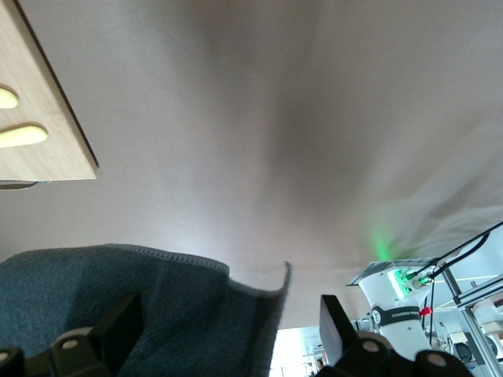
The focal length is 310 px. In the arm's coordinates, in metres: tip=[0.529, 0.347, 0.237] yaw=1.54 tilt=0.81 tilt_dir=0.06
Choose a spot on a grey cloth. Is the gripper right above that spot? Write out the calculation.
Grey cloth: pixel (184, 310)
Where the gripper would land: (233, 300)
Offset right in the picture ≈ -0.025 m
Offset up in the picture ≈ 0.005 m (measured parallel to the ground, though from here the point appears below the landing spot)
Picture right, in the arm's axes = (cos(yaw), sin(yaw)) = (cos(1.54), sin(1.54)) = (0.031, 1.000)
Picture up, in the arm's axes = (-sin(yaw), cos(yaw)) = (-1.000, 0.031)
Move = offset right · picture right + offset up · picture up = -0.025 · (0.031, 1.000) + 0.005 · (-1.000, 0.031) = (-0.006, -0.025) m
Goal = tip + move = (0.529, 0.347) + (-0.006, -0.025) = (0.523, 0.322) m
Distance to move = √((-0.006)² + (-0.025)²) = 0.026 m
Lined up (within 0.02 m)? 0.026 ≥ 0.02, so no
